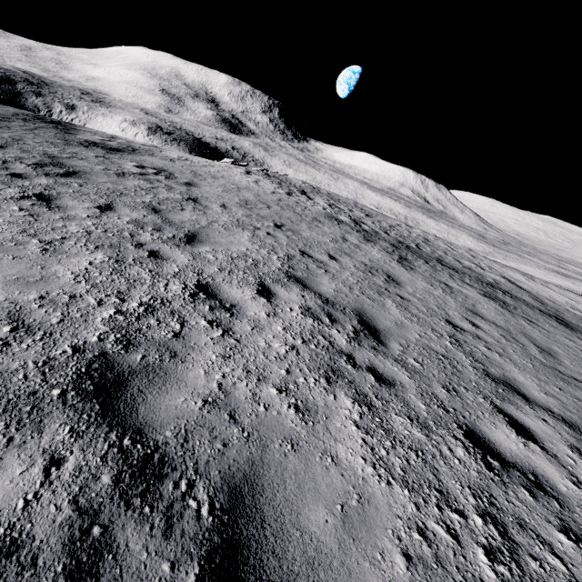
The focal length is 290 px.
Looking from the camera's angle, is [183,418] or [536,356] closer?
[183,418]

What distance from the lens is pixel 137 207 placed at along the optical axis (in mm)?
6914

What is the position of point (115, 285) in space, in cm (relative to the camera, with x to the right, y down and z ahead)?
(-233, -8, 388)

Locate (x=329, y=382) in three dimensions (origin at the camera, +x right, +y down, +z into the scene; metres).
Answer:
(0.46, 1.09, 3.46)

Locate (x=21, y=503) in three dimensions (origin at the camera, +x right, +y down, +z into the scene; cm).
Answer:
(-147, 116, 158)

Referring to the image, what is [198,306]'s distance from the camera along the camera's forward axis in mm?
4047

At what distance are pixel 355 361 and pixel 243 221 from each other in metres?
6.32

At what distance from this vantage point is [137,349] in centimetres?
296

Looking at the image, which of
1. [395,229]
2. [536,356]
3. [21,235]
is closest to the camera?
[21,235]

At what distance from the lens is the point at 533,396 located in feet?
16.0

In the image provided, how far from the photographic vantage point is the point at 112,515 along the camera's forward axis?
167 cm

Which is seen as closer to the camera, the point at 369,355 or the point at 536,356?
the point at 369,355

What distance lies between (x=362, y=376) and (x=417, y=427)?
836mm

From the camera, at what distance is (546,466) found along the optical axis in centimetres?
338

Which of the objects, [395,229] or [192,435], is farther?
[395,229]

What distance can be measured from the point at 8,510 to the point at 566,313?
18.5m

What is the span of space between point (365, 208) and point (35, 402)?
90.5ft

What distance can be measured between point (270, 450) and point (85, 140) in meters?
14.7

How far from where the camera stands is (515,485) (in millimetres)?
2961

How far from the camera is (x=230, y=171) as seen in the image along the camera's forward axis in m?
18.6

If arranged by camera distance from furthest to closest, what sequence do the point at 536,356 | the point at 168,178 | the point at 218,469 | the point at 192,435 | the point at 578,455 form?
1. the point at 168,178
2. the point at 536,356
3. the point at 578,455
4. the point at 192,435
5. the point at 218,469

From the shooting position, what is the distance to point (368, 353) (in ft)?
14.3

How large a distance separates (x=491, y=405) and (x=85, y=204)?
8177mm
